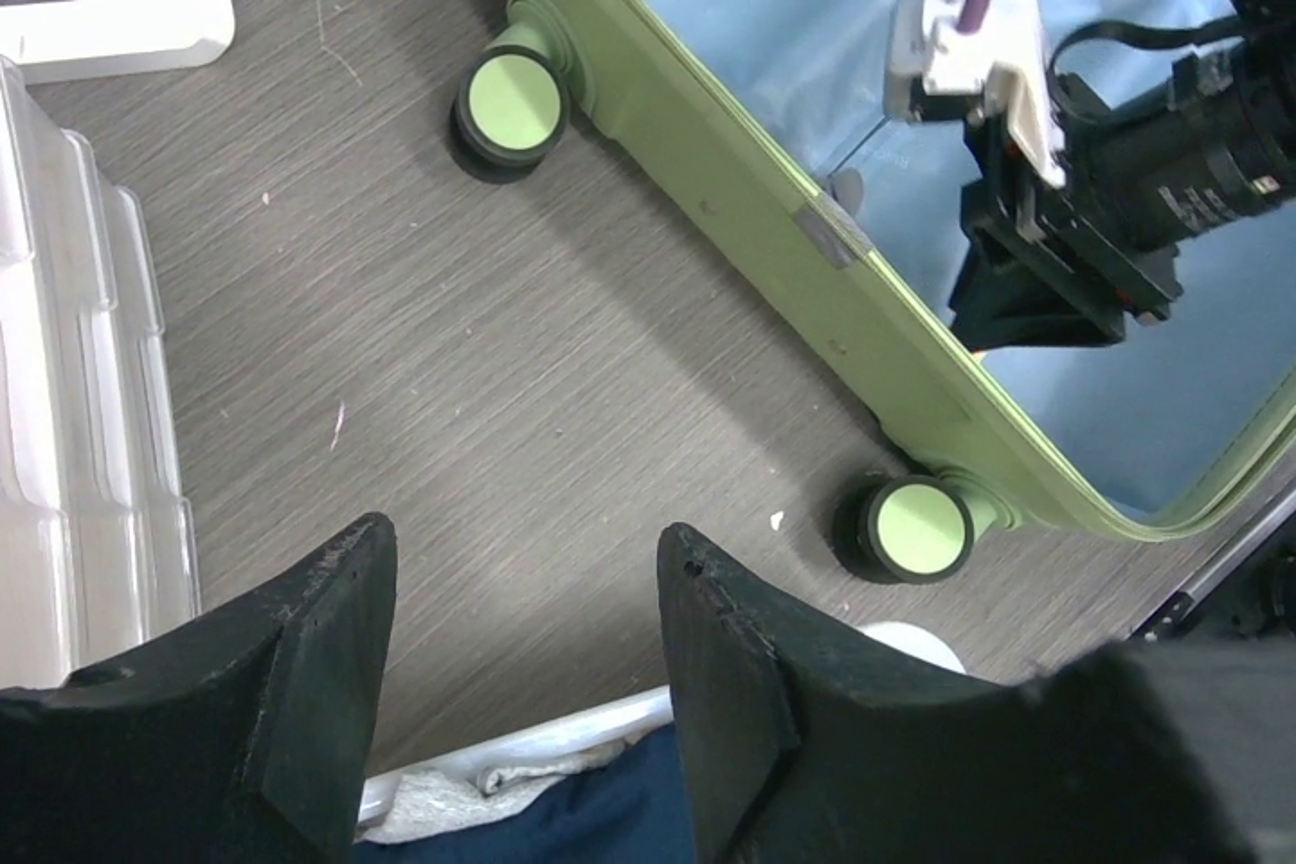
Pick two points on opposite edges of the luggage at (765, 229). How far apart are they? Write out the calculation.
Physical span ≈ 39.7 cm
Opposite edges: (465, 76), (1257, 481)
Span in the image = √((1257 - 465)² + (481 - 76)²) = 890 px
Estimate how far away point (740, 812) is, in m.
0.087
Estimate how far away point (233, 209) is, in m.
0.394
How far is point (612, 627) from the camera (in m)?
0.410
